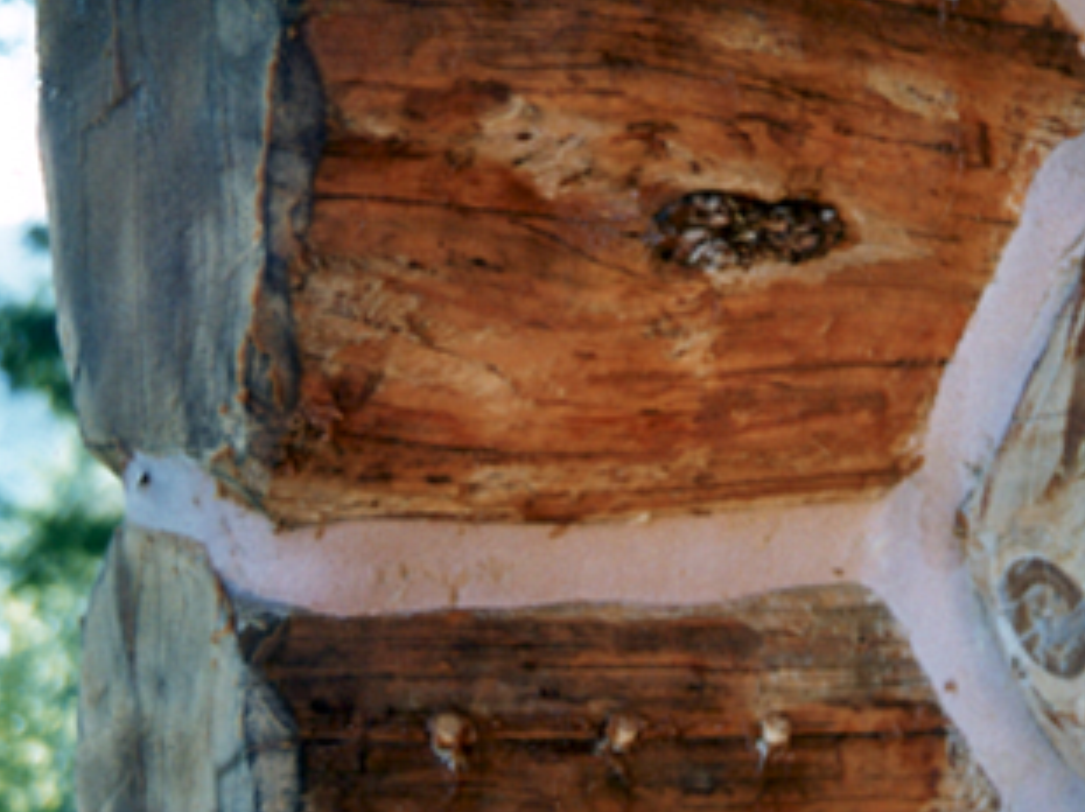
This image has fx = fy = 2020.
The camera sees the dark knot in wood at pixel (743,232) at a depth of 787 millimeters.
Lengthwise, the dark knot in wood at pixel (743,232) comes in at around 76 millimeters.
